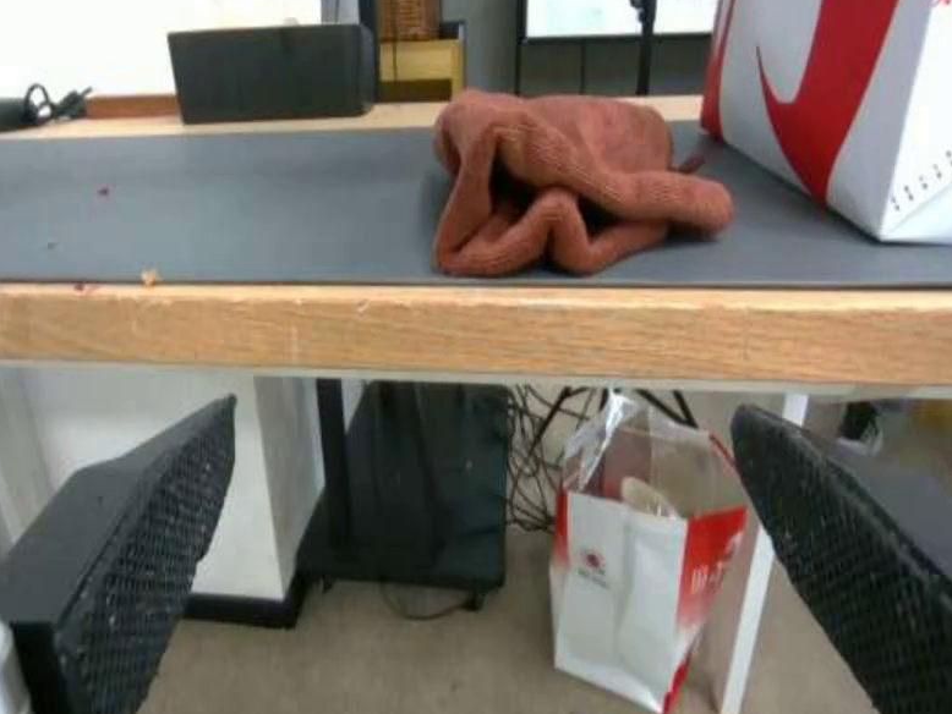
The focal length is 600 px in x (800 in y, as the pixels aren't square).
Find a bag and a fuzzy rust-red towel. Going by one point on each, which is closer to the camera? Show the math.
Bag: at (651, 506), depth ≈ 102.9 cm
Fuzzy rust-red towel: at (565, 179), depth ≈ 21.8 cm
Comparison: 21.8 < 102.9
Answer: fuzzy rust-red towel
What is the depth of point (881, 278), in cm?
21.4
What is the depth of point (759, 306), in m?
0.205
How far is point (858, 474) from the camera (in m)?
0.091
